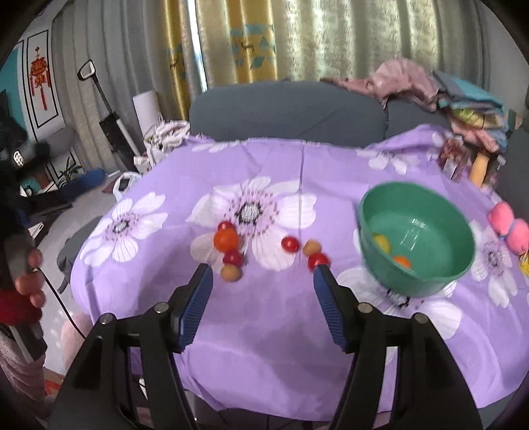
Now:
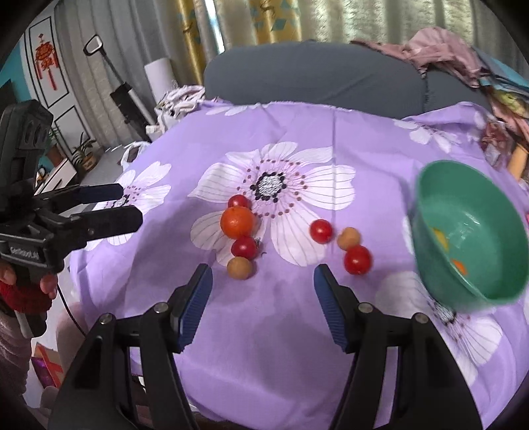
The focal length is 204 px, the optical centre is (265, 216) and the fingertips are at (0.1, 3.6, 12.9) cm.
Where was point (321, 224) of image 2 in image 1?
[290, 239]
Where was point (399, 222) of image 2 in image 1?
[351, 233]
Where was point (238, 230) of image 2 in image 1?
[227, 245]
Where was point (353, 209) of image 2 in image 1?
[315, 226]
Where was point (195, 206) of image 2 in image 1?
[192, 229]
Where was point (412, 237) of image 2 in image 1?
[360, 243]
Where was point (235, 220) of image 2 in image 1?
[224, 238]
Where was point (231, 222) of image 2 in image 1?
[222, 240]
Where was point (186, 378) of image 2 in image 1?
[192, 359]
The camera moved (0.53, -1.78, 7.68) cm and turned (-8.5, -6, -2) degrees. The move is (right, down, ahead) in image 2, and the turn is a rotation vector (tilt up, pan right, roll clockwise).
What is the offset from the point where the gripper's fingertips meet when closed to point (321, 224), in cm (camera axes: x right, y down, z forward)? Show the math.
Match in image 1: (290, 239)
Lens distortion: small
Corrected for the turn = (290, 239) rotated by (8.5, 6, 2) degrees = (312, 210)
Disparity in y = 210 - 224 = -14 px
Pixels from centre = 210 - 216 = -6 px
Depth = (focal length × move down - pixels from centre × move ahead) / disparity = (204 × (-1.78) - (-6) × 7.68) / (-14) = (-363.12 - (-46.08)) / (-14) = -317.04 / (-14) = 22.6 cm
Right of the camera ≈ 6.4 cm
Down from the camera ≈ 0.9 cm
From the fingertips = (right, down, depth) - fingertips = (6.4, 0.9, 22.6) - (0.1, 3.6, 12.9) = (6.3, -2.7, 9.7) cm
Between the fingers? no
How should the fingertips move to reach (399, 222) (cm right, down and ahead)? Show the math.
Match in image 1: (351, 233)
Lens distortion: too large to triangulate
Estimated depth ≈ 19.6 cm
Right of the camera ≈ 15.3 cm
Down from the camera ≈ 0.6 cm
From the fingertips = (right, down, depth) - fingertips = (15.3, 0.6, 19.6) - (0.1, 3.6, 12.9) = (15.2, -3.0, 6.7) cm
Between the fingers? no
